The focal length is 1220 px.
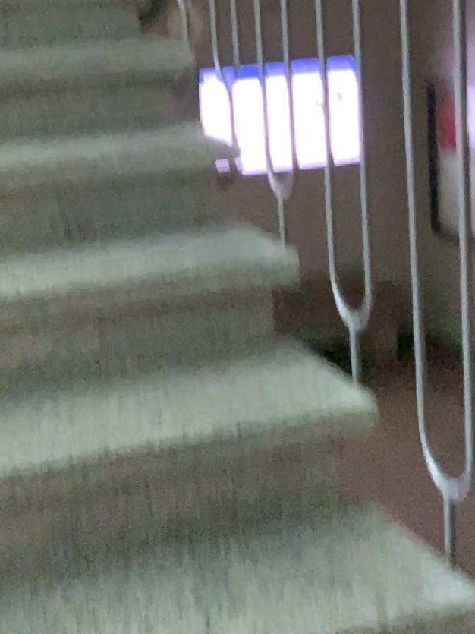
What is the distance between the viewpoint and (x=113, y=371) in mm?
2002

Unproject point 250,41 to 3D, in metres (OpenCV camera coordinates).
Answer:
(0.02, -0.53, 2.31)

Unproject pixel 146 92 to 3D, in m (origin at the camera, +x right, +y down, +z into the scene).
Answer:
(-0.20, -0.49, 2.64)

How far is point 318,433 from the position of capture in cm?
183

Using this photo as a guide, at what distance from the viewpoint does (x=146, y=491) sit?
1.75 metres

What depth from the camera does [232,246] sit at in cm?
229

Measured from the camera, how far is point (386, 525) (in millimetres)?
1905

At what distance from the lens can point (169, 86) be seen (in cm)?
266

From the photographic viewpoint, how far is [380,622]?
159 centimetres

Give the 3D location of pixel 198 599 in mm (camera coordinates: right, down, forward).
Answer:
(-53, 371, 1682)

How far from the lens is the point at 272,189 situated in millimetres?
2215

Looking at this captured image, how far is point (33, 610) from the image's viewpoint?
166 centimetres
